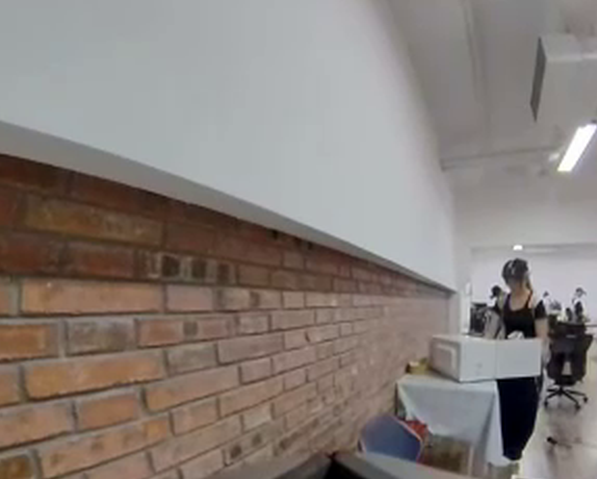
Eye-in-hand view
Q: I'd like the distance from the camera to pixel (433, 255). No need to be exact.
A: 2340 mm
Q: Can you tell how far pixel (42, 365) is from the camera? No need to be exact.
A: 349 mm
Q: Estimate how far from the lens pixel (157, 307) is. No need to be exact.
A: 527 mm
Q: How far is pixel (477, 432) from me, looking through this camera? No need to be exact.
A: 1420 mm
